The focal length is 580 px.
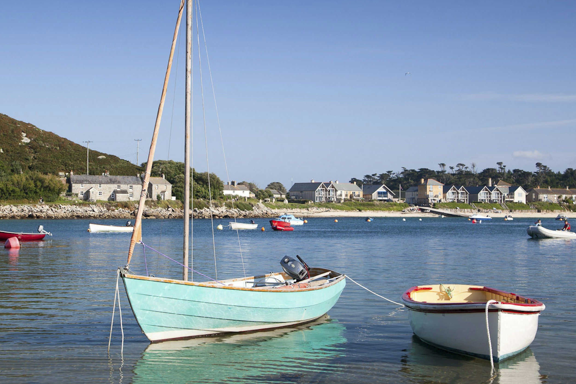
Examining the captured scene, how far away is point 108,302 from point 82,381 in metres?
10.7

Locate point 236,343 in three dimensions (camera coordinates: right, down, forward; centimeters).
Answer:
(-145, 422, 1643)

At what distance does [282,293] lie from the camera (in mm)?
17461

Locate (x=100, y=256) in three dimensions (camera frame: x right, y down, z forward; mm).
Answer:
(-13895, 4809, 42320)

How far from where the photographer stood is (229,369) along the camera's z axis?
14.0 metres

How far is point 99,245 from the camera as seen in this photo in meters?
52.6

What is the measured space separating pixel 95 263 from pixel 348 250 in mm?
22406

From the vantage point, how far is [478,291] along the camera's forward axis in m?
18.4

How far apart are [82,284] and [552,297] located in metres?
21.3

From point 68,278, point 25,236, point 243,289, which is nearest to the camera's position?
point 243,289

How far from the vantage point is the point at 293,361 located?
1506cm

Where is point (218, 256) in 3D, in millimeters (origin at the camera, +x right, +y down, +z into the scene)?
(-5432, 5063, 45347)

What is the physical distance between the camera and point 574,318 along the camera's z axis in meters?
21.6

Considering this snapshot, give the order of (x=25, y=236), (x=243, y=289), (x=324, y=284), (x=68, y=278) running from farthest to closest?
(x=25, y=236) → (x=68, y=278) → (x=324, y=284) → (x=243, y=289)

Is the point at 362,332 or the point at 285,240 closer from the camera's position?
the point at 362,332

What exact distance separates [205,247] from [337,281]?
33591mm

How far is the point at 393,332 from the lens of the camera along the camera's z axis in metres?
18.8

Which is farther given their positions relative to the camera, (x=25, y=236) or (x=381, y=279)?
(x=25, y=236)

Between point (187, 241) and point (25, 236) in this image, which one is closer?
point (187, 241)

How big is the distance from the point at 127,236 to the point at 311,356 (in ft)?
182

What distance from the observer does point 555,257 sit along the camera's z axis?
153 feet

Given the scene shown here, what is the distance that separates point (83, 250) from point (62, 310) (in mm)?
27751

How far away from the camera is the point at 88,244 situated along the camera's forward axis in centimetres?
5326
